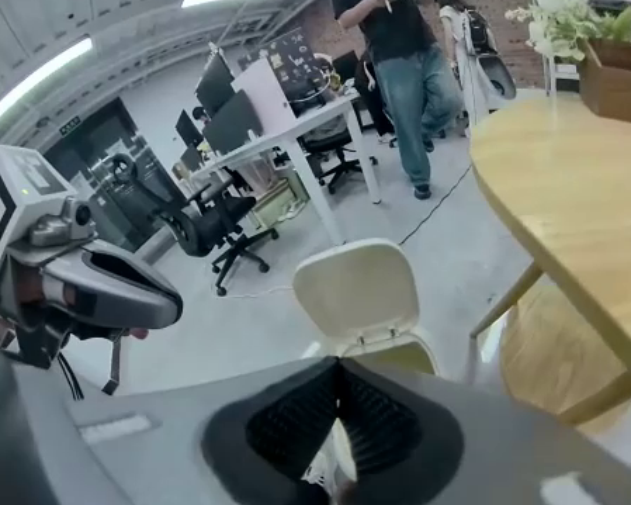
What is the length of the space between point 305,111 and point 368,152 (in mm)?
1574

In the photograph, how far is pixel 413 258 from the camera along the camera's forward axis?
3.293 feet

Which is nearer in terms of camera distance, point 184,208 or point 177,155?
point 177,155

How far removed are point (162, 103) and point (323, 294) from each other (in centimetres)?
461.9

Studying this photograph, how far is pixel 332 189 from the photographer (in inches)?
77.37

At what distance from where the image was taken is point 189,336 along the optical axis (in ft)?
4.45

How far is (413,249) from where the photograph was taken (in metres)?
1.04

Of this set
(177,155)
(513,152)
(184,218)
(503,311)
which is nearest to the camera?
(513,152)

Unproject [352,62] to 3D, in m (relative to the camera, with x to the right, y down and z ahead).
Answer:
(0.489, -2.898, 2.567)

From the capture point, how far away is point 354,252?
276mm

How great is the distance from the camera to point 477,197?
109.8 cm

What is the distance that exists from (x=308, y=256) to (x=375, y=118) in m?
2.25

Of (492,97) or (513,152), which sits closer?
(513,152)

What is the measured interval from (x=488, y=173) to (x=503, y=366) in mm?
448

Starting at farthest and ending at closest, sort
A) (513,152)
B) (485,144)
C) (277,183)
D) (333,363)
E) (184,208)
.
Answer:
1. (184,208)
2. (277,183)
3. (485,144)
4. (513,152)
5. (333,363)

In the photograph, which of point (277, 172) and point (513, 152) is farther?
point (277, 172)

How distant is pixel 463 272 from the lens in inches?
32.04

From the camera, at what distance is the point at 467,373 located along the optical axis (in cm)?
54.3

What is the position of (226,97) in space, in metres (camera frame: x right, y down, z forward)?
(-0.539, -0.906, 1.060)

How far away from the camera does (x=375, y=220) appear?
1.38 meters

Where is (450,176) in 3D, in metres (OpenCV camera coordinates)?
(1.019, -0.588, 1.382)

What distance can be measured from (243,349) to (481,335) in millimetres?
1120

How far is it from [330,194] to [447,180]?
1.04m
